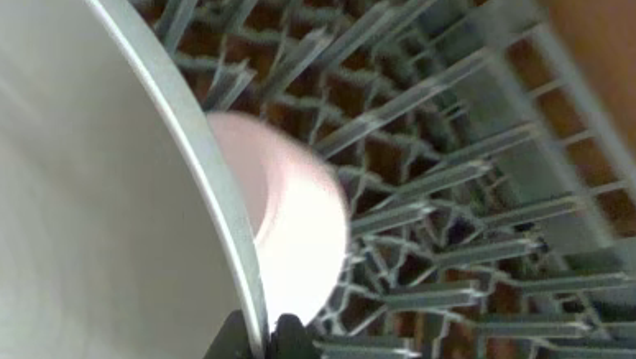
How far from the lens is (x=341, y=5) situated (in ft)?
1.325

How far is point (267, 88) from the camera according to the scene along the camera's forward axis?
35.2 cm

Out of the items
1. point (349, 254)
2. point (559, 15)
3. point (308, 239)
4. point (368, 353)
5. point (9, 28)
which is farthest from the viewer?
point (559, 15)

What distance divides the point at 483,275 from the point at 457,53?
0.169m

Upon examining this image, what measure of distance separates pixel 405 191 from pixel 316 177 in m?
0.140

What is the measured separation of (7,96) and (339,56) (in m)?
0.277

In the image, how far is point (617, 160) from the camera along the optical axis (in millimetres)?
385

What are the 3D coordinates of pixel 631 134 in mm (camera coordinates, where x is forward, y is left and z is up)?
(386, -211, 32)

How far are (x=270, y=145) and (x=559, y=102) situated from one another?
9.58 inches

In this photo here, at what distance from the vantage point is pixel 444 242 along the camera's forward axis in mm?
398

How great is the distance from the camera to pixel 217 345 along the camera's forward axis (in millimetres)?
80

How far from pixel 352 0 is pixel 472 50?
99mm

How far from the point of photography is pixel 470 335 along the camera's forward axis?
0.397 meters

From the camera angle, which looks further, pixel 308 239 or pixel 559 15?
pixel 559 15

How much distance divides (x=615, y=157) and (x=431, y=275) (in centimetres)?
14.7

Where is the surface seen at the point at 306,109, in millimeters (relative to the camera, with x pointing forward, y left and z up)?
(367, 9, 48)

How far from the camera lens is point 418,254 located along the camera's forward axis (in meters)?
0.383

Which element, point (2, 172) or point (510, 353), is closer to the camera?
point (2, 172)

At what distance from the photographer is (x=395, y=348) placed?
286 mm

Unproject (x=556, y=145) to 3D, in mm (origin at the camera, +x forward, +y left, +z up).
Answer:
(407, -171, 25)

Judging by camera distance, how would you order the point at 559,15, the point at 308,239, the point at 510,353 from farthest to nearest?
the point at 510,353, the point at 559,15, the point at 308,239

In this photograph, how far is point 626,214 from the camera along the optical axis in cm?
39.7
